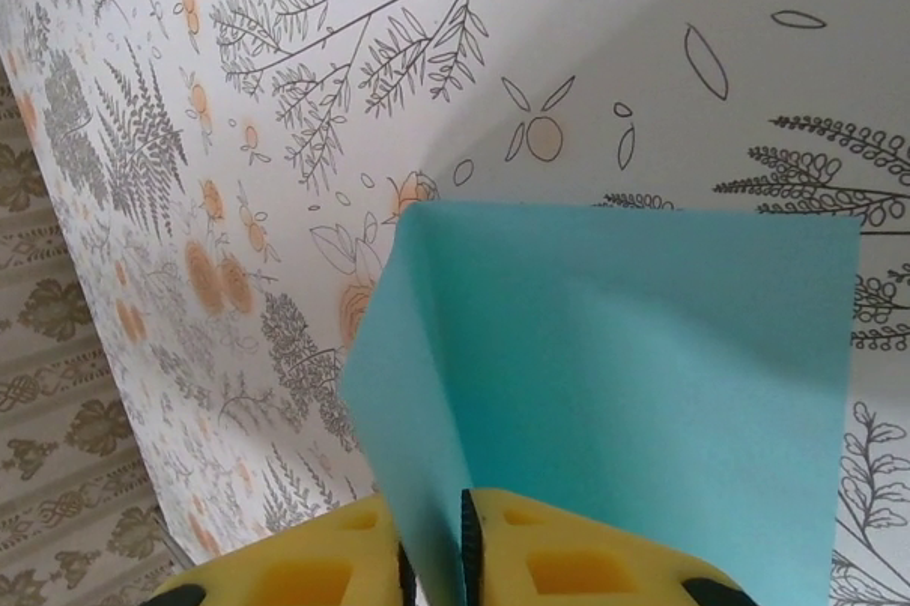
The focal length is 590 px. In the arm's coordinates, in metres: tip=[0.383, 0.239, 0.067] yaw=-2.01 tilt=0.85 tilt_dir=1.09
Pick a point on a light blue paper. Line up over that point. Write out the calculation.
Light blue paper: pixel (637, 370)
Going straight down, the gripper lands at: (614, 395)
Offset right in the image: about 0.004 m
Offset up in the image: about 0.008 m
Image right, in the arm's axes = (cos(yaw), sin(yaw)) = (cos(-2.01), sin(-2.01)) = (-0.425, -0.905)
Image up, in the arm's axes = (-sin(yaw), cos(yaw)) = (0.905, -0.425)
Move = offset right * image right + offset up * image up = 0.004 * (-0.425, -0.905) + 0.008 * (0.905, -0.425) = (0.006, -0.007) m
New position = tip + move = (0.383, 0.239) + (0.006, -0.007) = (0.389, 0.232) m
Length of the move = sqrt(0.006^2 + (-0.007)^2) = 0.009 m
Lined up before the move (within 0.02 m)? 0.009 < 0.02, so yes
